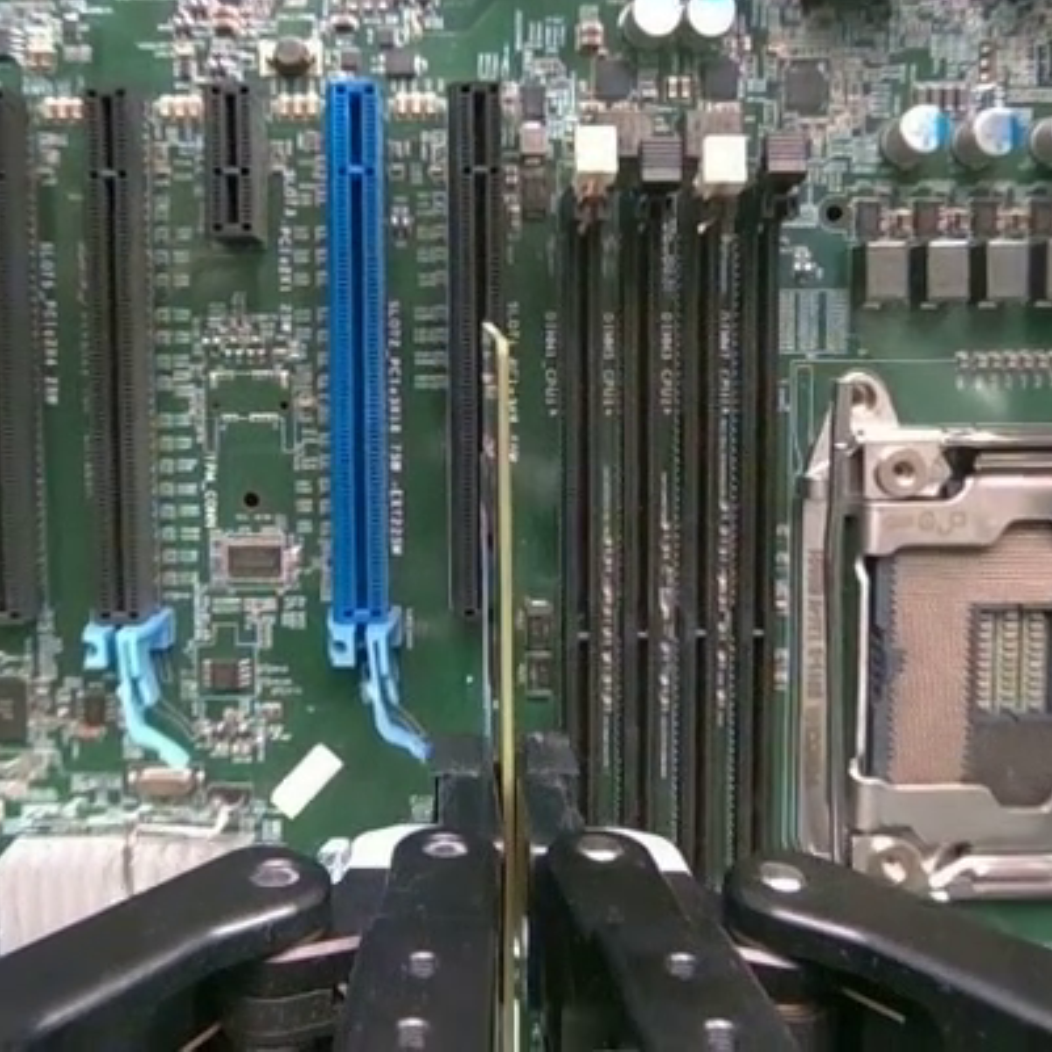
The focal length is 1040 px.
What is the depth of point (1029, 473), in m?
0.18
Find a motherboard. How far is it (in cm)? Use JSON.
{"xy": [822, 198], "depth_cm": 18.1}
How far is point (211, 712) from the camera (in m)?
0.19
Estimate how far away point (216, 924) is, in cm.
9.0
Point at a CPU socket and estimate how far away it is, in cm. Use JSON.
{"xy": [1016, 617], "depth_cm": 18.2}
